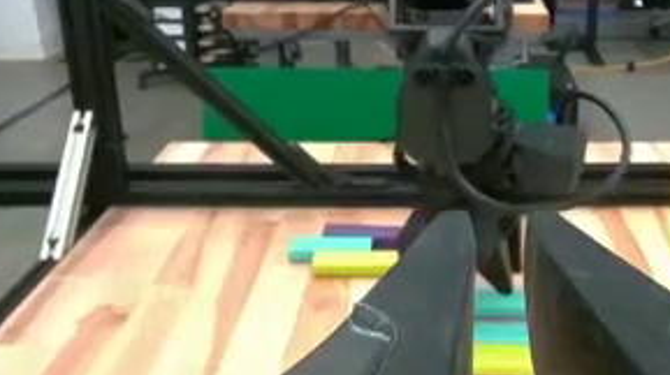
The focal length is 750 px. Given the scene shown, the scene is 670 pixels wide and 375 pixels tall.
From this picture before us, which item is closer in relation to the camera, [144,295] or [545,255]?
[545,255]

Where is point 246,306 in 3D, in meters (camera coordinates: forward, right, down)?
(0.644, -0.069, 0.096)

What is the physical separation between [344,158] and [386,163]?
68 mm

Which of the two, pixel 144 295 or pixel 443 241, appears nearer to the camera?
pixel 443 241

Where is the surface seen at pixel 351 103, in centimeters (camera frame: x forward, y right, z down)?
(168.8, 4.1, -19.1)

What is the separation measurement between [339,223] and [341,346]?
690 millimetres

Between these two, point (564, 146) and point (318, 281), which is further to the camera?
point (318, 281)

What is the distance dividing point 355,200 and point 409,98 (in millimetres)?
369

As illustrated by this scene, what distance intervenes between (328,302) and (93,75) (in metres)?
0.34

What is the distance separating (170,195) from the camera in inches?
32.86

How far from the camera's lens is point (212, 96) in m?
0.78

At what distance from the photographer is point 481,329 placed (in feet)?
1.87

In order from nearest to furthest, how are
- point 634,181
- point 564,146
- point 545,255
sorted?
point 545,255 → point 564,146 → point 634,181

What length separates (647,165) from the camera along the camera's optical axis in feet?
2.67

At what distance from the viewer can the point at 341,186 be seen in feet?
2.64

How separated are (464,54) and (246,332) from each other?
297 millimetres

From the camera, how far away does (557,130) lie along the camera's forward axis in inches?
20.42

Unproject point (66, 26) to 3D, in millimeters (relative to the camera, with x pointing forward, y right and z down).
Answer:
(768, -259, -159)

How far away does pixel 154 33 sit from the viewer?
30.09 inches

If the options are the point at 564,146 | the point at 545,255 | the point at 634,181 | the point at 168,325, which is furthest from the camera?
the point at 634,181

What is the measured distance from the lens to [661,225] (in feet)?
2.36

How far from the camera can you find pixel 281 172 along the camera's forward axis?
85.1 centimetres

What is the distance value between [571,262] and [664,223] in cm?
70.8
